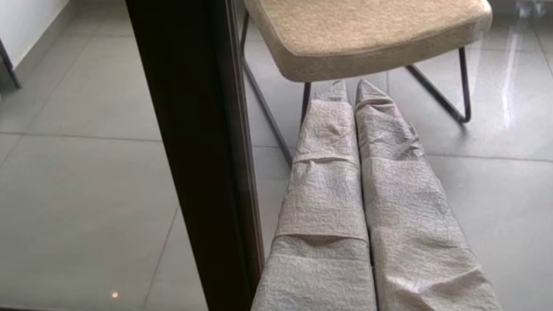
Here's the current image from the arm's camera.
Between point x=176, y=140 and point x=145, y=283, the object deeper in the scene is point x=145, y=283.
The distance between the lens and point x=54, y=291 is 129 centimetres.
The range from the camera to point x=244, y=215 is 76 centimetres.
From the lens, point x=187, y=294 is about 126 centimetres away.
